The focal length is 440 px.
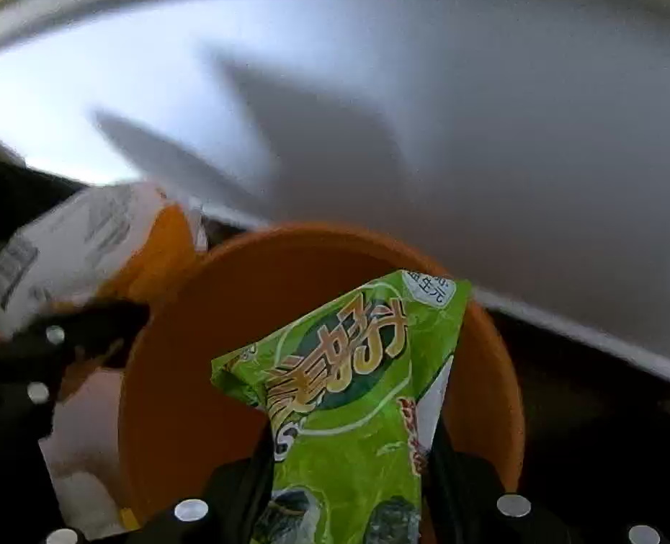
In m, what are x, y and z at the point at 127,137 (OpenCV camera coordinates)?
(-0.197, -0.131, 0.378)

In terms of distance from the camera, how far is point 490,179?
0.211 metres

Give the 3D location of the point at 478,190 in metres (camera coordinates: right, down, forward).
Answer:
(0.076, -0.045, 0.228)

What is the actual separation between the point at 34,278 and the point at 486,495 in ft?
0.528

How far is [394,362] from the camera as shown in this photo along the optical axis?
0.296 feet

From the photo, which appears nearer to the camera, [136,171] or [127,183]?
[127,183]

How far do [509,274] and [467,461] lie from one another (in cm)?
25.5

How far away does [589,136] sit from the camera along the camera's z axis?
14.3 centimetres

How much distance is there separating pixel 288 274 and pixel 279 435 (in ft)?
0.682

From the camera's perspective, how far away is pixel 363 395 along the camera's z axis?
8.7 centimetres

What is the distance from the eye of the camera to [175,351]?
0.891 ft

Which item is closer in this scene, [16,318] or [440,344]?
[440,344]

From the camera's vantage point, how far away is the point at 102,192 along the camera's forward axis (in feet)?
0.539

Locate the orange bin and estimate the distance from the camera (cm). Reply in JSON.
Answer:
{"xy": [221, 323], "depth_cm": 29.7}

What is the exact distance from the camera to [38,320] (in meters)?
0.133

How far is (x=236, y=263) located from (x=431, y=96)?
15.3 centimetres

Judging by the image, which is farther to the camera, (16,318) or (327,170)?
(327,170)

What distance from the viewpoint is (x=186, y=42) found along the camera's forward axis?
0.201 m
